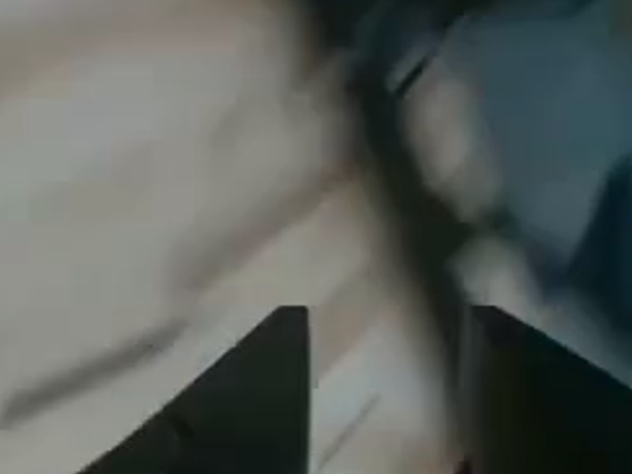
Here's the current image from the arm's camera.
nearer the camera? the point at (22, 374) or the point at (268, 389) It looks like the point at (268, 389) is nearer.
The point at (415, 257) vs the point at (192, 374): how much deeper into the scene is the first? That's about 19.4 cm.
Less than 20 cm between the lens and the point at (66, 34)? No
Check whether the distance from the camera to the point at (270, 58) is below 80 cm. Yes
